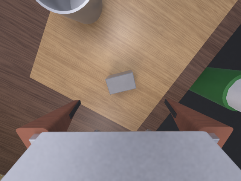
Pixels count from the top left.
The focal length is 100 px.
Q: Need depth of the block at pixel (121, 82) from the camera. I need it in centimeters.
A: 19.9 centimeters
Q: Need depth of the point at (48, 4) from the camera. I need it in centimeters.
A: 13.8 centimeters
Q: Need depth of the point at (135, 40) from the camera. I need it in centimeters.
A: 21.7 centimeters
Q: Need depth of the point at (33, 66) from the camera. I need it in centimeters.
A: 24.0 centimeters
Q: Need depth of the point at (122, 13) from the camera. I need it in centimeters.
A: 20.3 centimeters
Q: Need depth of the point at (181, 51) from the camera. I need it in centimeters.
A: 22.0 centimeters
